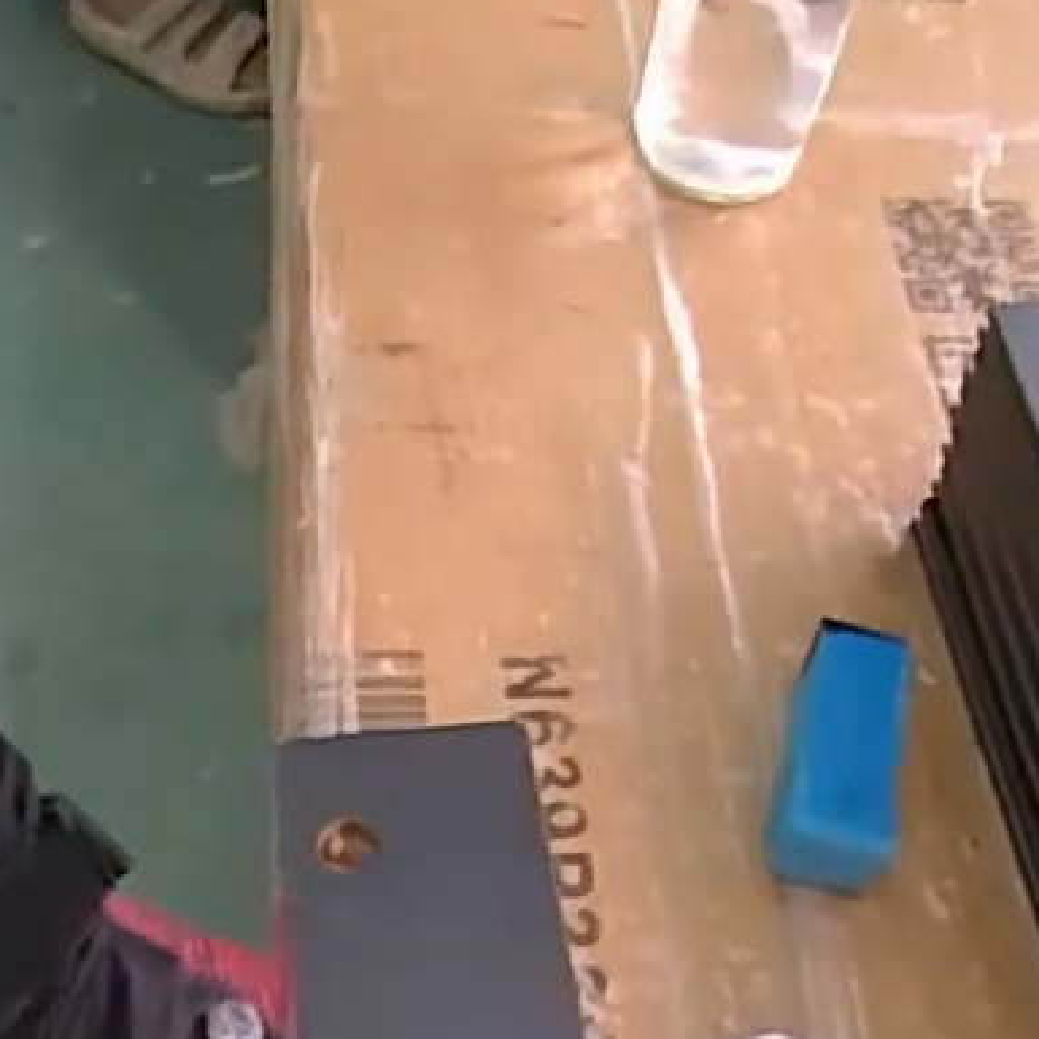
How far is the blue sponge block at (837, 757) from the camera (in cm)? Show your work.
Edge pixels: (868, 629), (820, 891)
True size ≈ 6.6 cm
Apparent size = sqrt((868 - 820)^2 + (891 - 629)^2) = 266 px
Focal length ≈ 1700 px
Distance = focal length * true size / apparent size = 1700 * 6.6 / 266 = 42.2 cm
